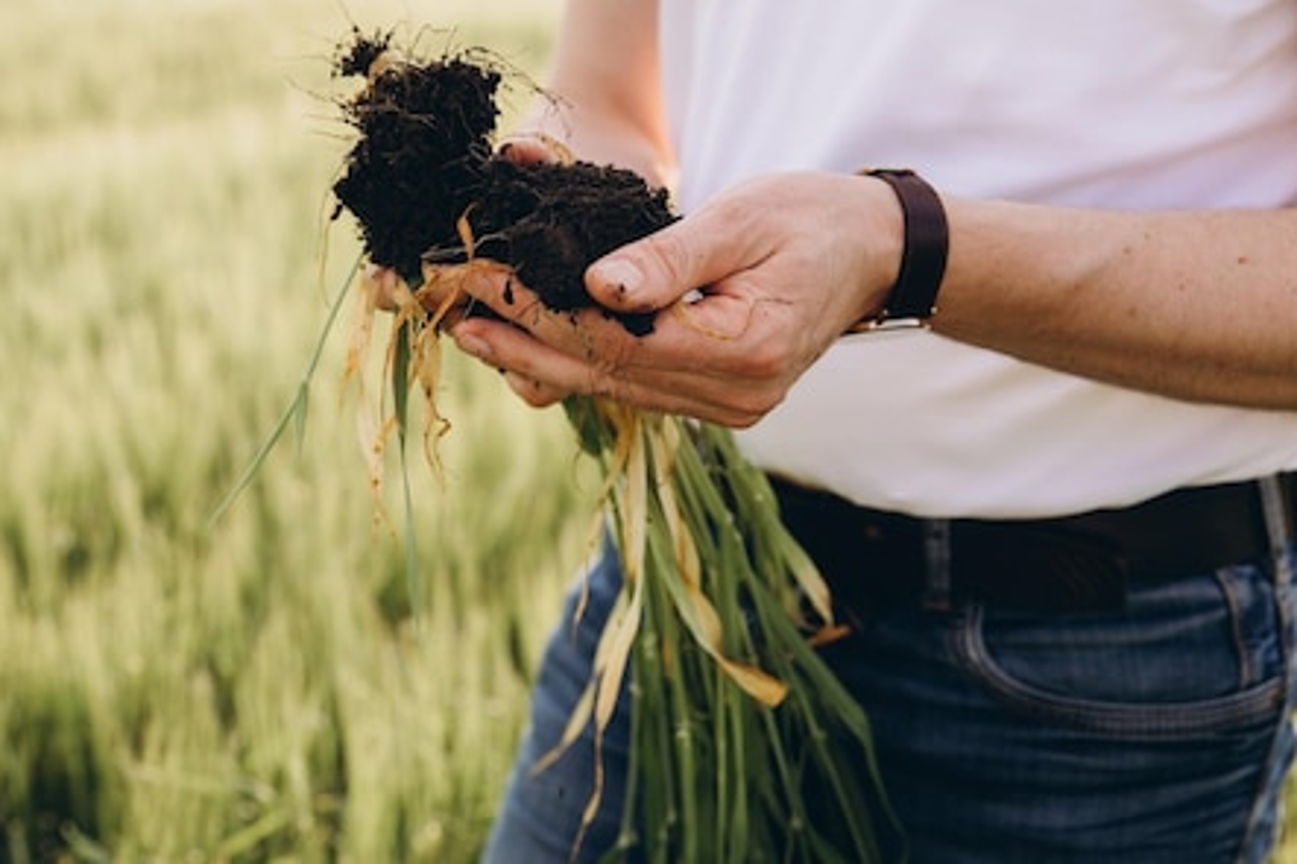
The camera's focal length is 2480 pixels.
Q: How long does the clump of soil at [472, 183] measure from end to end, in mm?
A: 161 mm.
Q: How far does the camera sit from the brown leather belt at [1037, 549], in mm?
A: 1166 mm.
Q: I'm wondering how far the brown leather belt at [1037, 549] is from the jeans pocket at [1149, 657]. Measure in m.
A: 0.071 m.
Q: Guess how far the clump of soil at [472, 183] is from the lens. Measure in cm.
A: 106.6 cm.
